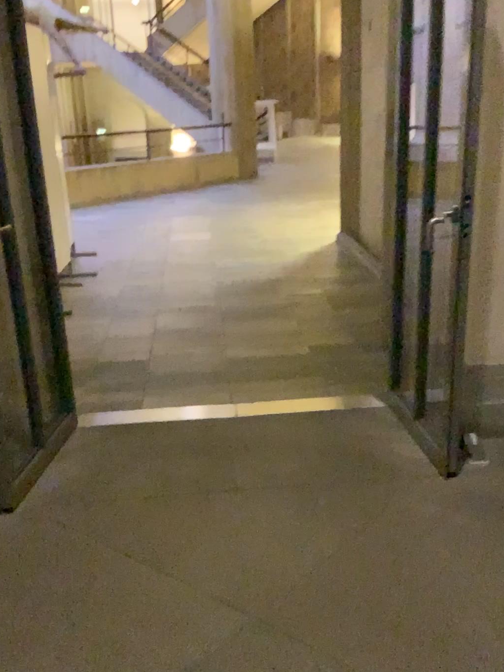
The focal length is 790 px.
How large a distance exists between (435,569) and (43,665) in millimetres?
1221

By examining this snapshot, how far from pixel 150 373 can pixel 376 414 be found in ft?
4.35

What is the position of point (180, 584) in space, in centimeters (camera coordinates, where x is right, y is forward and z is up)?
(-23, 249, -79)

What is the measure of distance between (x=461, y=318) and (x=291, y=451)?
92cm

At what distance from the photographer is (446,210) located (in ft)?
10.4

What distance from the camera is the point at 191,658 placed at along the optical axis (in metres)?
2.16

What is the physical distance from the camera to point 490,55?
3010 millimetres

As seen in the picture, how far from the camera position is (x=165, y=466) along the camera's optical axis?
329 centimetres

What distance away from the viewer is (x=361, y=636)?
220 centimetres

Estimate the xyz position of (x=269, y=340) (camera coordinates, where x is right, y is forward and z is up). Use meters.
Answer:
(0.11, 4.83, -0.03)

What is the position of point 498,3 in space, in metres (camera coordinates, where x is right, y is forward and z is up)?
(0.92, 2.95, 1.24)

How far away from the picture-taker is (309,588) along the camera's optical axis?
244cm

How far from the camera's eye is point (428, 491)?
2.99 metres

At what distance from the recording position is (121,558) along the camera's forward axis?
8.67 feet

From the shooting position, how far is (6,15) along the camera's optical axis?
330cm

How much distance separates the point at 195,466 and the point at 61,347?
1705mm
